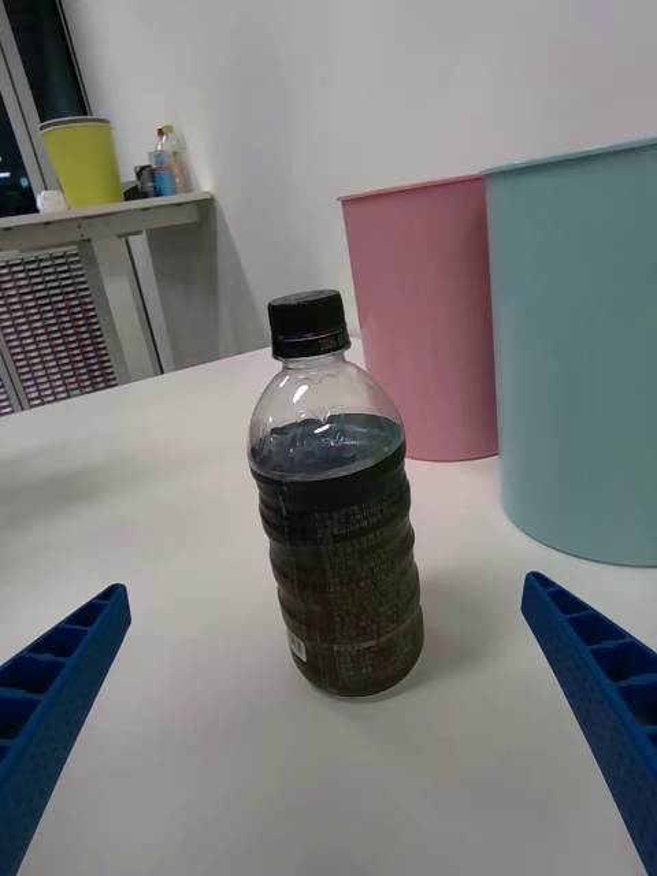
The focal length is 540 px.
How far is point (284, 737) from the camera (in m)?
0.240
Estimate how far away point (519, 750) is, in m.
0.218
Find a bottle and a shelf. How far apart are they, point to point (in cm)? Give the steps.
Bottle: at (334, 508), depth ≈ 21.2 cm
Shelf: at (103, 219), depth ≈ 141.9 cm
Offset across the image ≈ 85.4 cm
Depth offset = 141.9 - 21.2 = 120.7 cm
Straight-line distance = √(offset across the image² + depth offset²) = √(85.4² + 120.7²) = 147.9 cm
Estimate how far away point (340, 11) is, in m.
0.737
